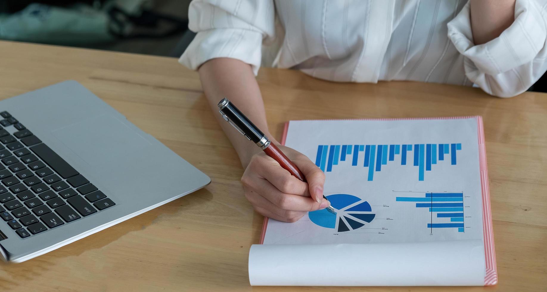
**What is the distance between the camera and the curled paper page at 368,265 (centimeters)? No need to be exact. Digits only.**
65

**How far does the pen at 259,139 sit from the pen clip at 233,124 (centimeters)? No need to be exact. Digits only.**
3

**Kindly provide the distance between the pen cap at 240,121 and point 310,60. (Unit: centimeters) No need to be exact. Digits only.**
34

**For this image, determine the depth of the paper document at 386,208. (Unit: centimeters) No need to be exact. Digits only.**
73

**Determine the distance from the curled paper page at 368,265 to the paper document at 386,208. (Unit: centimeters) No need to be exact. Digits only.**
9

